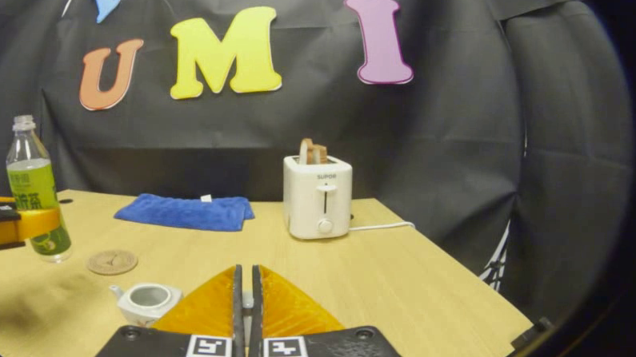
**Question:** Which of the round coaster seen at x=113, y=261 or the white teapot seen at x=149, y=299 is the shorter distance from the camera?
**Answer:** The white teapot

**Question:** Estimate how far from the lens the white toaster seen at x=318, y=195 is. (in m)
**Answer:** 0.507 m

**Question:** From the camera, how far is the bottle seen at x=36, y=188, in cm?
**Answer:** 14.7 cm

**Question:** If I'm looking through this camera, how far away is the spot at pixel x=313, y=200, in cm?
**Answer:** 50.9 cm

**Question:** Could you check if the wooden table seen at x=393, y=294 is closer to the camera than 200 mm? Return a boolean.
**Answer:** False

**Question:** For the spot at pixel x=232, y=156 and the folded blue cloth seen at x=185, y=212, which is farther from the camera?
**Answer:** The spot at pixel x=232, y=156

